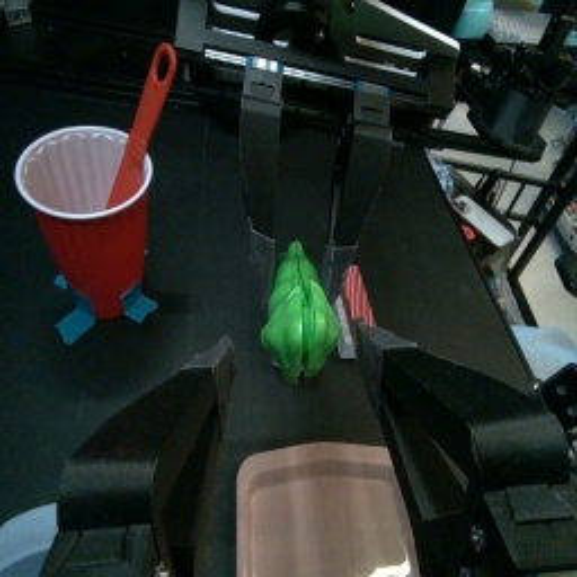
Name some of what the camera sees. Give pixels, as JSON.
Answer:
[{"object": "pod", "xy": [300, 318]}]

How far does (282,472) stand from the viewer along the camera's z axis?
0.324 metres

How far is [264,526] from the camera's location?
30.3cm

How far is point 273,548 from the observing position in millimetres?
295
